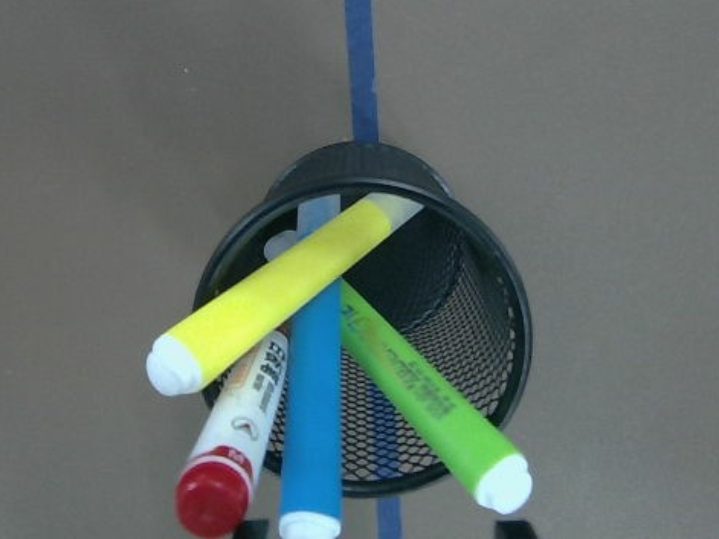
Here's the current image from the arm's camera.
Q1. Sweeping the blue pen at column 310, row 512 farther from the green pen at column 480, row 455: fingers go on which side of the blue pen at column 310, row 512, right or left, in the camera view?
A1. Right.

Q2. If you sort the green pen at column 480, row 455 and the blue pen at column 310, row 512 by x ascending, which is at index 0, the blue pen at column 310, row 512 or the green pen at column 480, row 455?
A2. The blue pen.

